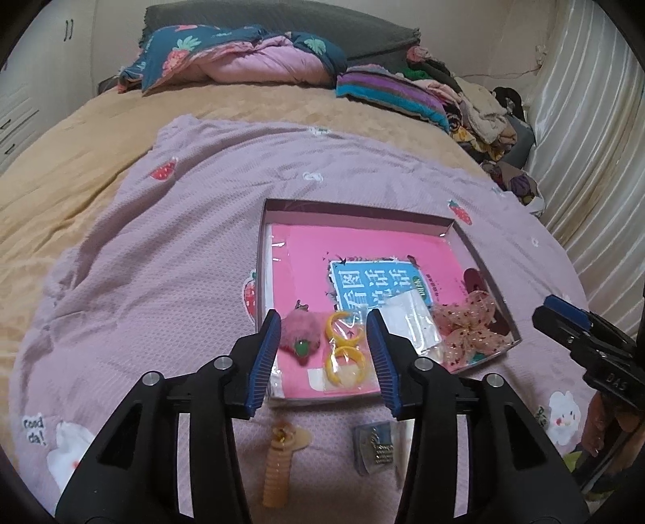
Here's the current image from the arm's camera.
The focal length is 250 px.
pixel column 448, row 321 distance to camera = 24.4 cm.
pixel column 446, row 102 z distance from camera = 124.0 cm.
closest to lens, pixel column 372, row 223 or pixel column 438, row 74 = Pixel column 372, row 223.
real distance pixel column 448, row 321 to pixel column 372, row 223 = 17.0 cm.
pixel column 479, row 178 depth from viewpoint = 66.5 cm.
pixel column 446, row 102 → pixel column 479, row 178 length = 98.8 cm.
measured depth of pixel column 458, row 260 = 35.1 cm.
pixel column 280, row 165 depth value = 39.3 cm.
